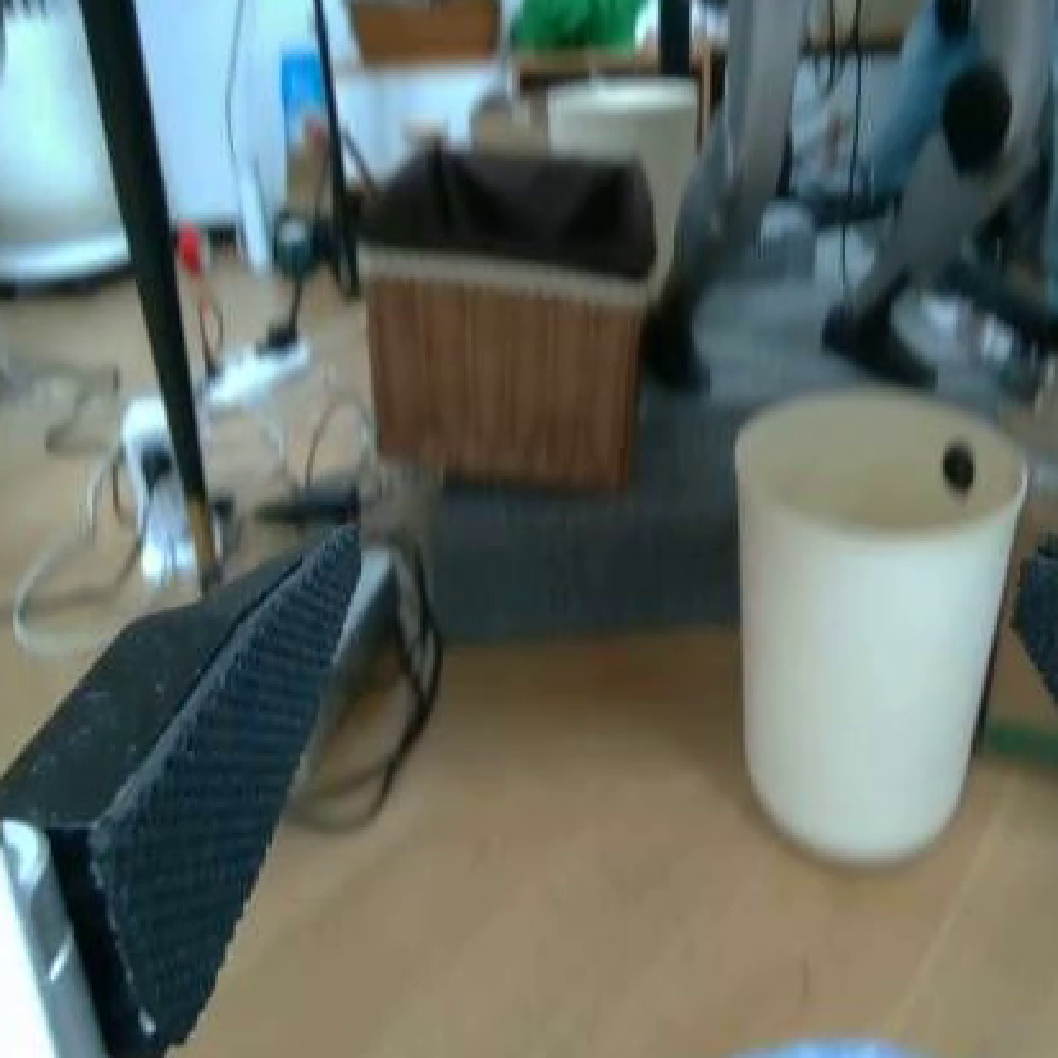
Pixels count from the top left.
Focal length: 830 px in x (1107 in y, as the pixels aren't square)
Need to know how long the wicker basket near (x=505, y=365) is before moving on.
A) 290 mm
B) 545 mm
A
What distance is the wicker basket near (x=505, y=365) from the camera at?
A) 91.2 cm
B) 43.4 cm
A
